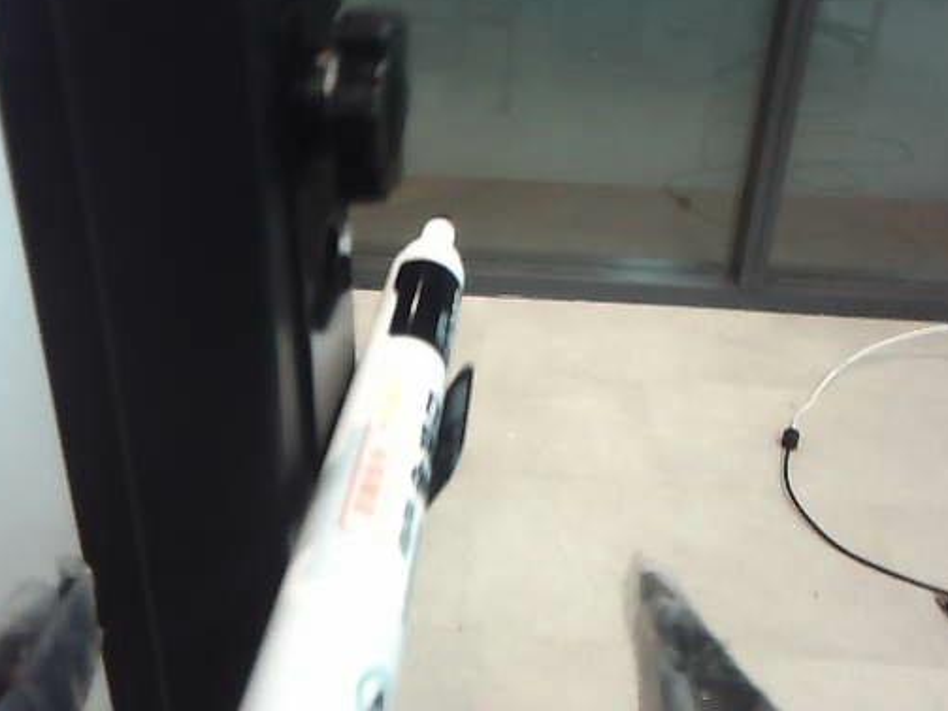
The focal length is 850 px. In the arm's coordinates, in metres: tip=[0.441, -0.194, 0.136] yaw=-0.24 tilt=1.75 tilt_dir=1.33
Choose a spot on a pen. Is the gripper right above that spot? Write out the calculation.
Pen: at (377, 506)
Spot straight below the gripper: (361, 635)
Gap right in the image ≈ 0.000 m
Gap up in the image ≈ 0.018 m
Image right, in the arm's axes = (cos(yaw), sin(yaw)) = (cos(-0.24), sin(-0.24)) = (0.971, -0.238)
Image up, in the arm's axes = (-sin(yaw), cos(yaw)) = (0.238, 0.971)
Move = gap right × image right + gap up × image up = 0.000 × (0.971, -0.238) + 0.018 × (0.238, 0.971) = (0.004, 0.017) m
Target = tip + move = (0.441, -0.194) + (0.004, 0.017) = (0.445, -0.177) m
Length of the move = √(0.004² + 0.017²) = 0.017 m
Lined up (within 0.02 m)? 0.017 < 0.02, so yes
